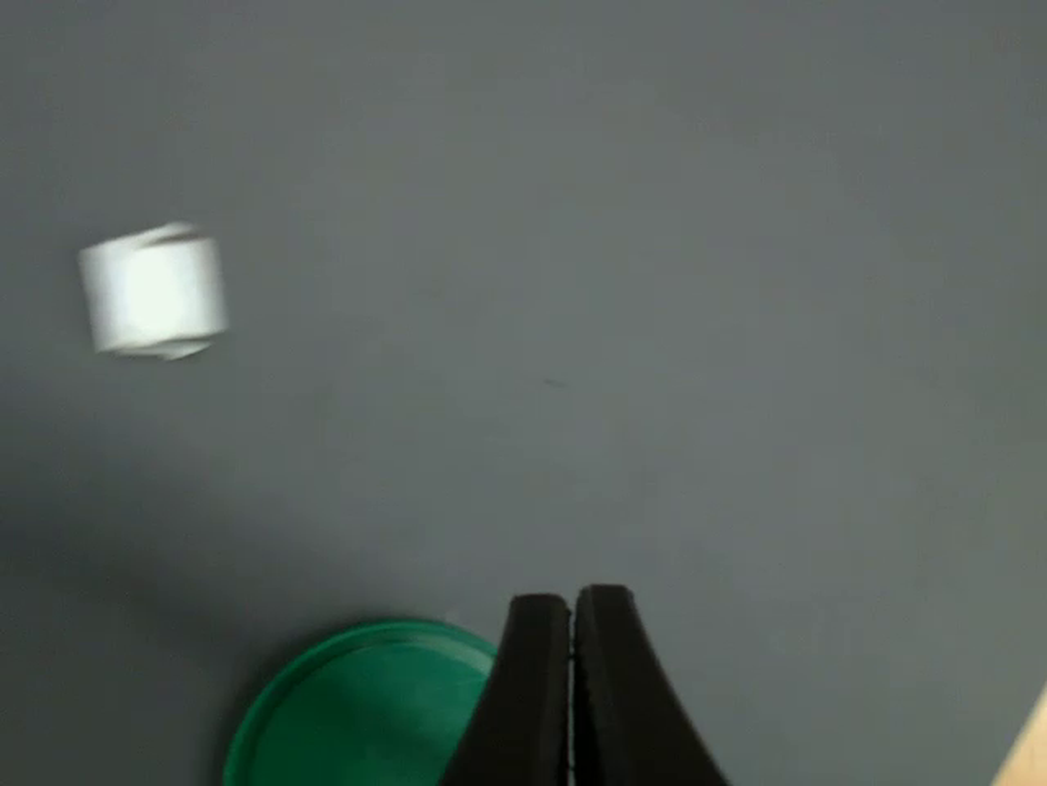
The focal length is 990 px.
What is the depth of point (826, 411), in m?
0.279
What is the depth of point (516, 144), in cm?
26.2
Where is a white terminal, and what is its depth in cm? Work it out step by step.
Position in the image: (154, 292)
Opposite edges: (88, 307), (223, 281)
Span in pixels = √((223 - 88)² + (307 - 281)²) = 137 px
Real span ≈ 3.2 cm
Distance = focal length × real span / span in pixels = 990 × 3.2 / 137 = 23.1 cm
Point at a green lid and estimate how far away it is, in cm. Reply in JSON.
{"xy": [360, 713], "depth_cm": 25.5}
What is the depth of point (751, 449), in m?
0.275
